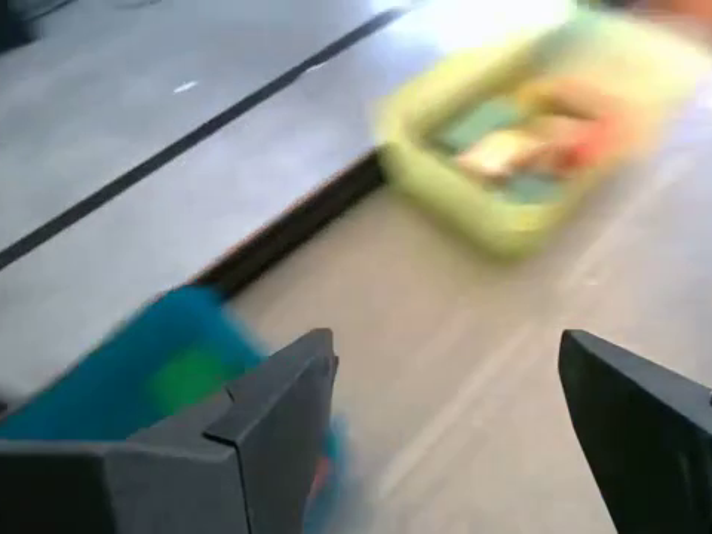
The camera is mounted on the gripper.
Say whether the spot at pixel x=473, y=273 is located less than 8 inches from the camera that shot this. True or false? False.
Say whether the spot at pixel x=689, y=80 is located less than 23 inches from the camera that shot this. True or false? True.
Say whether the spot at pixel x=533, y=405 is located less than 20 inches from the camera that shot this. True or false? True.
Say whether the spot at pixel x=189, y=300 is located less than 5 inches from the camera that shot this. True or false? False.
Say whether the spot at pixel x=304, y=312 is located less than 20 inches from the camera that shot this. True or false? True.
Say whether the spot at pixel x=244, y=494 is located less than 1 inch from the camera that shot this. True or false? False.
